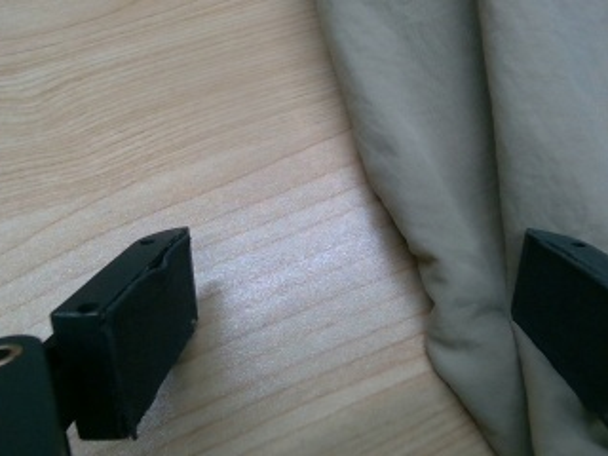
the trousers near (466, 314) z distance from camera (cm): 8.6
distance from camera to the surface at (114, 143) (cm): 12.8
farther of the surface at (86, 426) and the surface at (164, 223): surface at (164, 223)
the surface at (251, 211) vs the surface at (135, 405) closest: surface at (135, 405)
